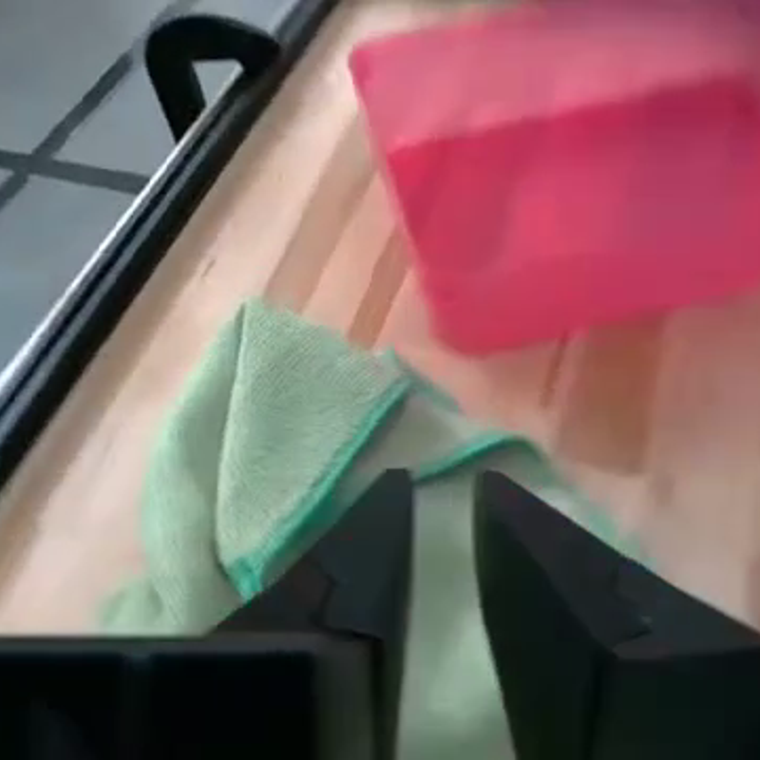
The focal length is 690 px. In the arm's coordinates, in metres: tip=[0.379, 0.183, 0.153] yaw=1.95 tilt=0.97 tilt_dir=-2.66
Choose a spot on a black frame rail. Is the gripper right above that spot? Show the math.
Black frame rail: at (72, 317)
Spot straight below the gripper: (492, 708)
Offset right in the image ≈ -0.207 m
Offset up in the image ≈ 0.192 m
Image right, in the arm's axes = (cos(yaw), sin(yaw)) = (cos(1.95), sin(1.95)) = (-0.370, 0.929)
Image up, in the arm's axes = (-sin(yaw), cos(yaw)) = (-0.929, -0.370)
Move = offset right * image right + offset up * image up = -0.207 * (-0.370, 0.929) + 0.192 * (-0.929, -0.370) = (-0.102, -0.263) m
New position = tip + move = (0.379, 0.183) + (-0.102, -0.263) = (0.277, -0.080) m
Distance to move = sqrt((-0.102)^2 + (-0.263)^2) = 0.282 m
Lined up (within 0.02 m)? 0.282 >= 0.02, so no
